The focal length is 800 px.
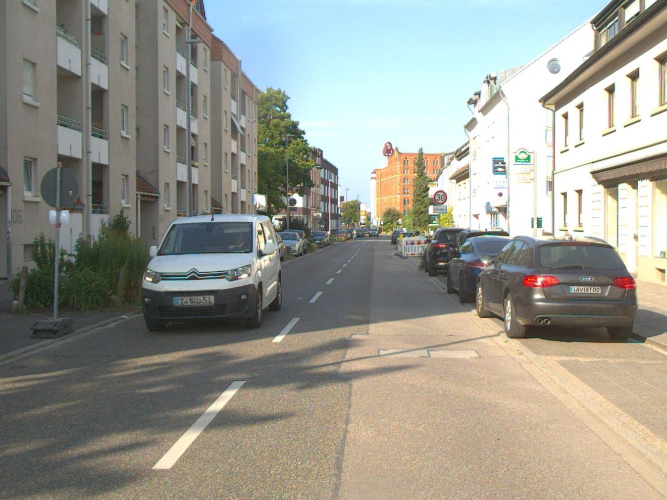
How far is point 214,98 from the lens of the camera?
179ft

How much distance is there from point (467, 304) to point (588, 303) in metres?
6.17

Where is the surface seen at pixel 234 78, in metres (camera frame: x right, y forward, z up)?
(-7.34, 60.12, 12.17)

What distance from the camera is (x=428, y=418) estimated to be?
6.58 meters

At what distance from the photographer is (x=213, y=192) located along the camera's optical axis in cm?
5469

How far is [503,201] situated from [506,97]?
5.78 m

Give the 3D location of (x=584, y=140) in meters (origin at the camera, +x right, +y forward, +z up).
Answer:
(9.48, 29.63, 3.93)

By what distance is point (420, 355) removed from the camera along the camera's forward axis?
9.77 meters

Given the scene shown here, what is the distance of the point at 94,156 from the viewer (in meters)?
30.1

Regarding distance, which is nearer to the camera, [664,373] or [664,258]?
[664,373]

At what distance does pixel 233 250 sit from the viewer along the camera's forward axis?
13.2 meters

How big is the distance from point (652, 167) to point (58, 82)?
2029 cm

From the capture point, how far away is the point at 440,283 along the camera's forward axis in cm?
2318

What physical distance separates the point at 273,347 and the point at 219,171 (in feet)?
148

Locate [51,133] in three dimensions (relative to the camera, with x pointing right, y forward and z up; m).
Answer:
(-9.00, 26.25, 3.56)

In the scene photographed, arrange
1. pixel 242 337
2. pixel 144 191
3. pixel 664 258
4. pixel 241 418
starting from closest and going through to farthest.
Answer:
pixel 241 418
pixel 242 337
pixel 664 258
pixel 144 191

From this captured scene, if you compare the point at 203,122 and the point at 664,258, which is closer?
the point at 664,258

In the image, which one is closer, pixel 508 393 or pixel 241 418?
pixel 241 418

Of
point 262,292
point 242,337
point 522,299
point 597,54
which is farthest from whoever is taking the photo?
point 597,54

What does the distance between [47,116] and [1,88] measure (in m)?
2.75

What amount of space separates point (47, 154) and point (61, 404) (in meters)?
20.1

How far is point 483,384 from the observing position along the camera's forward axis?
7867 mm

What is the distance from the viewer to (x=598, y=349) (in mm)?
10106
